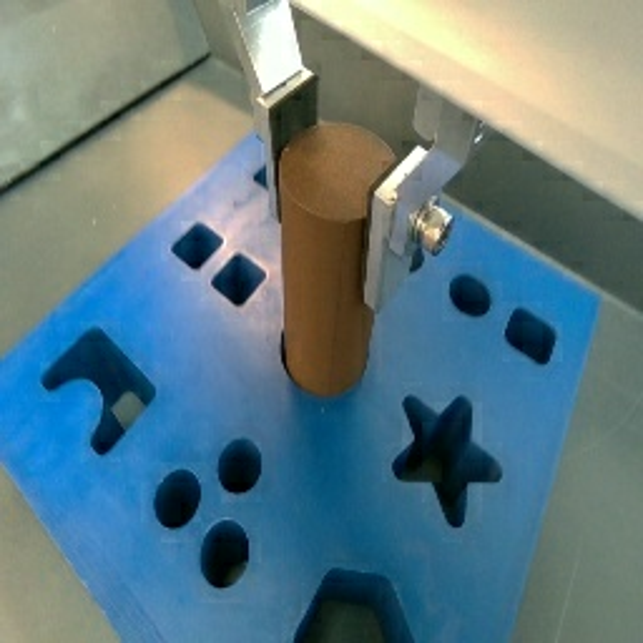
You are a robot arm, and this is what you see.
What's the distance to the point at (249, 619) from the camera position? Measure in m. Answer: 0.136 m
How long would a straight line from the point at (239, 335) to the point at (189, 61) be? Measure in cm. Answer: 28.7 cm
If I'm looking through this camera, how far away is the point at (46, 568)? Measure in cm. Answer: 18.5 cm
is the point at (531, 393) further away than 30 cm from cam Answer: no
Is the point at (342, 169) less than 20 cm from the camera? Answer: yes
